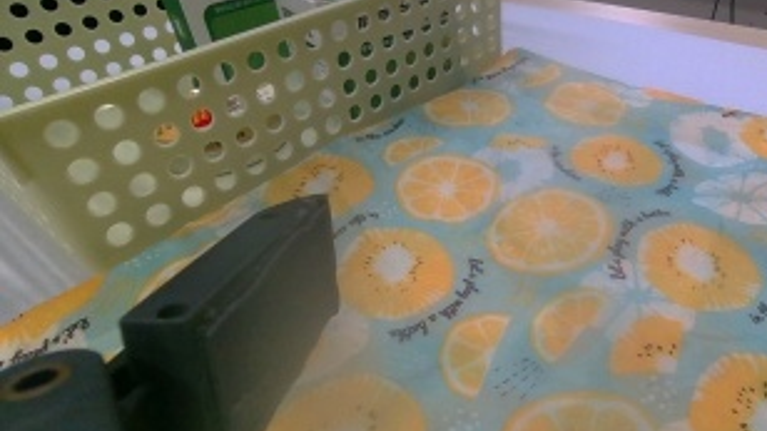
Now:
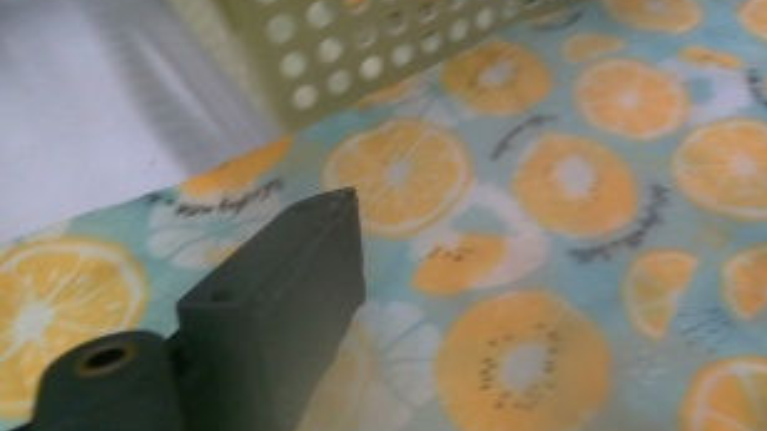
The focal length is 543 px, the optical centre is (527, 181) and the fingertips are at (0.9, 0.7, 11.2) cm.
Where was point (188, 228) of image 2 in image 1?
out of view
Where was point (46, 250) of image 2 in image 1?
out of view
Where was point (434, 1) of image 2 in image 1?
[251, 127]
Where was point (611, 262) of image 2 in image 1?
[429, 335]
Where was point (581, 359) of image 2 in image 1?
out of view
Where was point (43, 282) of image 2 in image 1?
out of view
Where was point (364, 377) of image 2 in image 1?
out of view
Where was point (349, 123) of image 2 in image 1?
[168, 251]
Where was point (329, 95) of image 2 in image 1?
[149, 229]
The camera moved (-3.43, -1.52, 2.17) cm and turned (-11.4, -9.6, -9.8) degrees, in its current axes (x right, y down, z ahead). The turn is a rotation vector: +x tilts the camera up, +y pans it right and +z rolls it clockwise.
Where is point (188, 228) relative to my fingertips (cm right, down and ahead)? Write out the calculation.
Same point in image 1: out of view, so can't triangulate
Depth by eye ≈ 17.4 cm
Right of the camera = (x - centre x) · depth / focal length = (188 - 527) · 17.4 / 543 = -10.9 cm
Down from the camera = (y - centre y) · depth / focal length = (228 - 181) · 17.4 / 543 = 1.5 cm
Offset = (right, down, depth) - fingertips = (-10.9, 1.5, 17.4) - (0.9, 0.7, 11.2) = (-11.8, 0.8, 6.2) cm
Would the fingertips close on that exact spot? no
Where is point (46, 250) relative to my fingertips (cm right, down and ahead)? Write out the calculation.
Same point in image 1: out of view, so can't triangulate
Depth by eye ≈ 15.9 cm
Right of the camera = (x - centre x) · depth / focal length = (46 - 527) · 15.9 / 543 = -14.1 cm
Down from the camera = (y - centre y) · depth / focal length = (250 - 181) · 15.9 / 543 = 2.0 cm
Offset = (right, down, depth) - fingertips = (-14.1, 2.0, 15.9) - (0.9, 0.7, 11.2) = (-15.0, 1.3, 4.7) cm
Would the fingertips close on that exact spot? no
